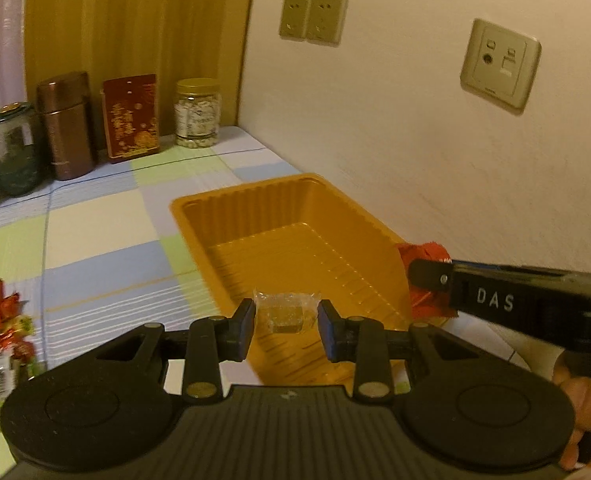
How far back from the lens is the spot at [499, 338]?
301 mm
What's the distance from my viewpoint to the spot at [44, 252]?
295 mm
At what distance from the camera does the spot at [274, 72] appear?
532 mm
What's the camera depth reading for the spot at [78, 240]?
324 mm
